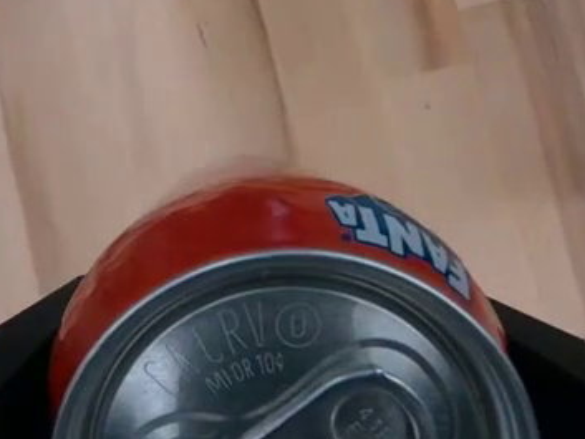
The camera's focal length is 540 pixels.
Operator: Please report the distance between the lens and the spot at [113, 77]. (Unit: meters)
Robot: About 0.255 m from the camera.
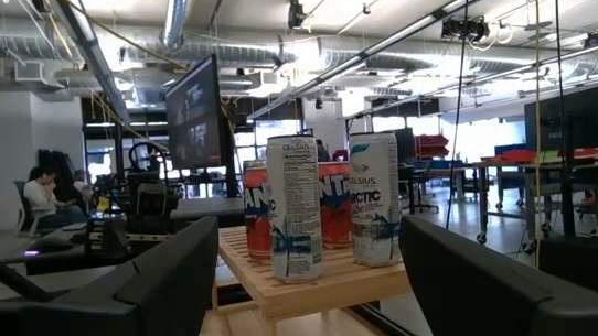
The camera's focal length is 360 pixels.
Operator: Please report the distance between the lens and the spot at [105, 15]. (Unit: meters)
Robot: About 3.644 m from the camera.
